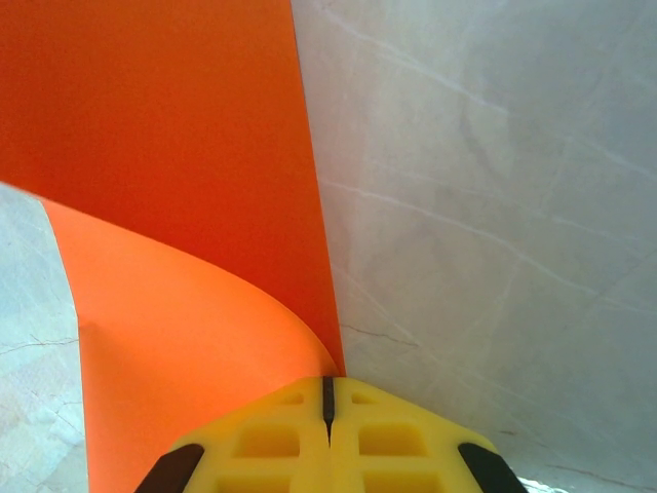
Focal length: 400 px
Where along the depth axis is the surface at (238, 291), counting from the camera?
It's about 3.7in away.
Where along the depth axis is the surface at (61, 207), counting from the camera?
It's about 4.7in away.
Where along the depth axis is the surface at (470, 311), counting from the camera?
It's about 2.8in away.
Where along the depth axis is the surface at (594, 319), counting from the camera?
It's about 2.4in away.
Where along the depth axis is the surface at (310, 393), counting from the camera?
It's about 3.2in away.
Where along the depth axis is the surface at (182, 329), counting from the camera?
It's about 4.3in away.
